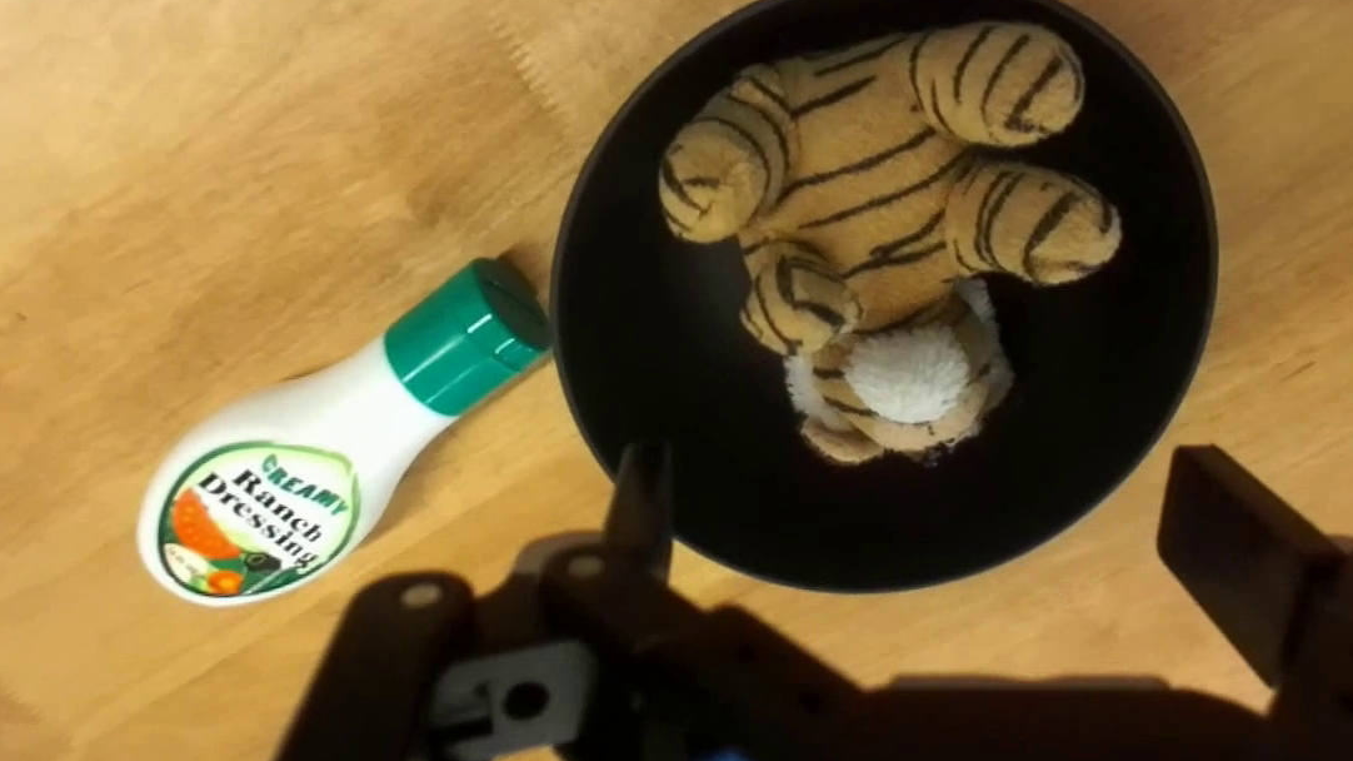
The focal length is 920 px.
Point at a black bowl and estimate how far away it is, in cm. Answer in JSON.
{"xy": [639, 362], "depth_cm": 27.9}
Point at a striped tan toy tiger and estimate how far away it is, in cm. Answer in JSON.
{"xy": [870, 198], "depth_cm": 23.0}
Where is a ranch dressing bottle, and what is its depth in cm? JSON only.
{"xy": [290, 487], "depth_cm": 28.1}
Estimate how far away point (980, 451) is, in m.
0.292
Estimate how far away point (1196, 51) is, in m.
0.271
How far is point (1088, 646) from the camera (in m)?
0.367
